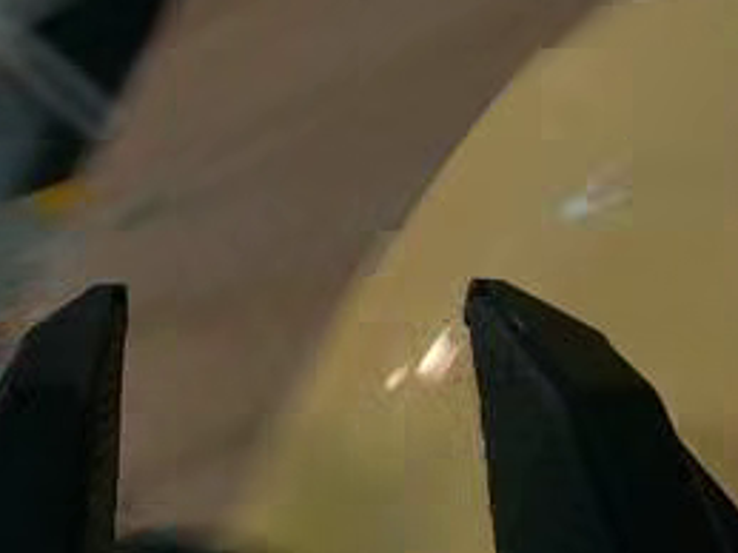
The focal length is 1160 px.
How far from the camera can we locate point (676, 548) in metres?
0.079

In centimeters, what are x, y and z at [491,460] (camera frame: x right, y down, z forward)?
(1.0, 1.6, 10.5)

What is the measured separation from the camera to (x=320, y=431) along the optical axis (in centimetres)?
23.1

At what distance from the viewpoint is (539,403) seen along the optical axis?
0.300ft

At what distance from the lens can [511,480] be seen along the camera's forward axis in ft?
0.322

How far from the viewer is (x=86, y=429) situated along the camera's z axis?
0.082 meters

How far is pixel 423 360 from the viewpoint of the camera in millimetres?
224

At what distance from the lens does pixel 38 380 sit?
0.084 meters

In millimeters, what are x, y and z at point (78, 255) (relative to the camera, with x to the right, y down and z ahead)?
(-110, -8, 429)

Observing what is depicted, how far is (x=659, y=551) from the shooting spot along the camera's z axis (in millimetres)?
78

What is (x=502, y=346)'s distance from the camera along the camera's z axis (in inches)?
4.00
